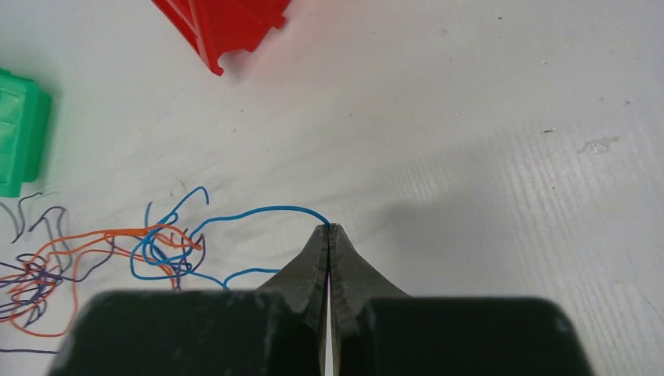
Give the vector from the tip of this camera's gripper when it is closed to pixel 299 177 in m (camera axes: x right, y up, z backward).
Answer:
(-0.021, 0.025, -0.100)

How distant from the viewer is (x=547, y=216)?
188 mm

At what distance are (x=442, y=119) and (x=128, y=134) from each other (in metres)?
0.285

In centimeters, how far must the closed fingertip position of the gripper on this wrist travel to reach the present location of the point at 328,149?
10.1

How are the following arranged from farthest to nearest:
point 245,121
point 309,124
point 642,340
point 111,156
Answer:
point 111,156 → point 245,121 → point 309,124 → point 642,340

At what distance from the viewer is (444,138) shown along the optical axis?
20.9 centimetres

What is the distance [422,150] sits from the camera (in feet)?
0.703

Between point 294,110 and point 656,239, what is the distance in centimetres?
22.6

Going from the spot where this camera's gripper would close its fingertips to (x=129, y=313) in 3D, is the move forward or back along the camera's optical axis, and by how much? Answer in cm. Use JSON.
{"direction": "back", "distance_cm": 11.7}

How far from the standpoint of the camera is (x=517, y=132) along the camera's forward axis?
0.193m

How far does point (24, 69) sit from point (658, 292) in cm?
59.6

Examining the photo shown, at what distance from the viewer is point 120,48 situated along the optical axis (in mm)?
327

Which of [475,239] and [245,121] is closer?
[475,239]

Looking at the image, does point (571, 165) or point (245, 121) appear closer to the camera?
point (571, 165)

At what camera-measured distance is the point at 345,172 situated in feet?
0.770

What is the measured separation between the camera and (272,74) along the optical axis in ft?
0.849

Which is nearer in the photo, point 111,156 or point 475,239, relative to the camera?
point 475,239

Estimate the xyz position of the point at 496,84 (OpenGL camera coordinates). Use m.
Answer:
(0.098, 0.060, -0.198)

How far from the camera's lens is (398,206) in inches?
8.67

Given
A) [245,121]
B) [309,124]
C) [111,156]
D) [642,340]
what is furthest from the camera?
[111,156]

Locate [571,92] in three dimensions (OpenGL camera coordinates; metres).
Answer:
(0.133, 0.052, -0.183)

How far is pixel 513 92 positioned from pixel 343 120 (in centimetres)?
10.6

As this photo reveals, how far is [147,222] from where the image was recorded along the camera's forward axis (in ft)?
1.022

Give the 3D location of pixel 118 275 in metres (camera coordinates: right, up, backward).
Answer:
(-0.205, -0.085, -0.327)

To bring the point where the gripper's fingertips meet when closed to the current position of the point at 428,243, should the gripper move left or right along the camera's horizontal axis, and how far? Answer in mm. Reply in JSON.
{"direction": "right", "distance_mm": 64}

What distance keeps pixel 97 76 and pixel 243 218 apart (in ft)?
0.746

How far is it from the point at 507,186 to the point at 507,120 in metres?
0.039
